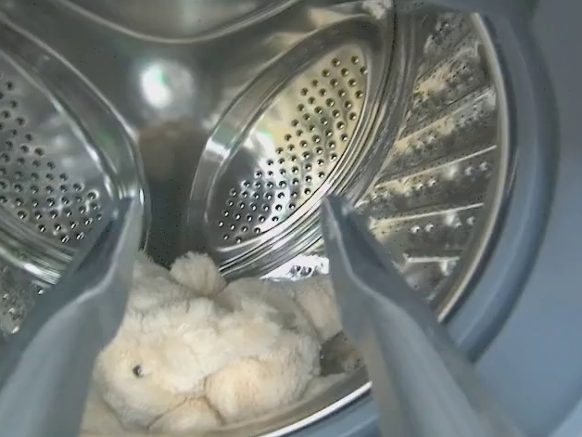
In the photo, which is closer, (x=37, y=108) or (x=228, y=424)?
(x=228, y=424)

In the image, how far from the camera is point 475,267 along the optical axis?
0.258 meters

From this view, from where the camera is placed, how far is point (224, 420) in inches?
13.57

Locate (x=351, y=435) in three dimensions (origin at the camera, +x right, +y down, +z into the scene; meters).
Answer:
(0.035, 0.129, 0.285)

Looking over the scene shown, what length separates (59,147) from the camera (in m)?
0.440

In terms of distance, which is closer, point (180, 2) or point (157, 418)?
point (157, 418)

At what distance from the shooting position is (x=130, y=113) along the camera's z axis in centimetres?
45.6

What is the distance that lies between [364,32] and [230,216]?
0.270 metres

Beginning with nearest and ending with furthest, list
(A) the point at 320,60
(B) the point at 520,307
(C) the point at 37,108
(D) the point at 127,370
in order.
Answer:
1. (B) the point at 520,307
2. (D) the point at 127,370
3. (C) the point at 37,108
4. (A) the point at 320,60

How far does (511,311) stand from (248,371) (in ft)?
0.634

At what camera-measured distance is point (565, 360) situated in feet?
0.688

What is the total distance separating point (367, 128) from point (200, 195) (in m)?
0.219

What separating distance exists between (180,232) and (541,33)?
17.92 inches

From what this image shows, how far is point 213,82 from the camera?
47.8cm

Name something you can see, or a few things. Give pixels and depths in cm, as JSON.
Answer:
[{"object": "shaggy cream plush toy", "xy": [206, 353], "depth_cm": 32.7}]

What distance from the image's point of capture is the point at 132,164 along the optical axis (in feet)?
1.569

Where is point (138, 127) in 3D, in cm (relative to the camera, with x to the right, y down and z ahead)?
(-16.4, -9.6, 46.6)

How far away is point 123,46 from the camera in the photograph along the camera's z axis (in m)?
0.429
